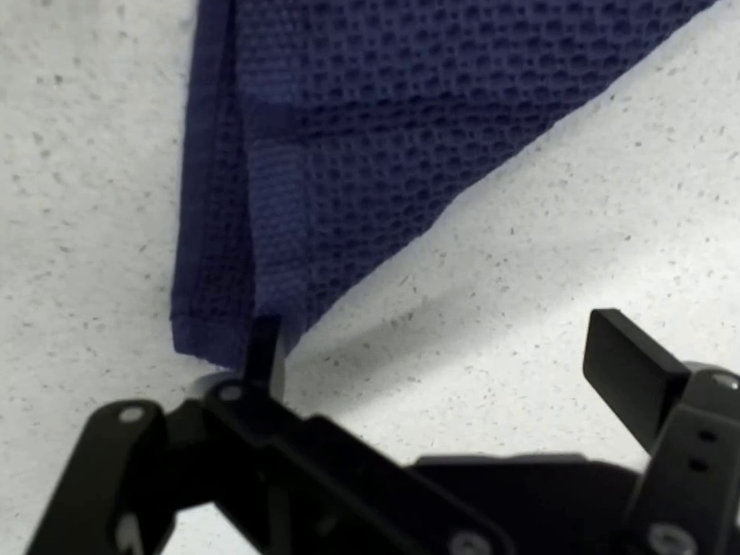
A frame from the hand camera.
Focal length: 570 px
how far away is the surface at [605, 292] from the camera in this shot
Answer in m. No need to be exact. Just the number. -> 0.22
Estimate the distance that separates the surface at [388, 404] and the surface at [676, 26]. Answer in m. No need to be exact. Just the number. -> 0.16
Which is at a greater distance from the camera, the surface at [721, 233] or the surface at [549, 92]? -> surface at [721, 233]
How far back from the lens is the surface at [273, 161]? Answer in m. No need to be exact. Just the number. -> 0.14
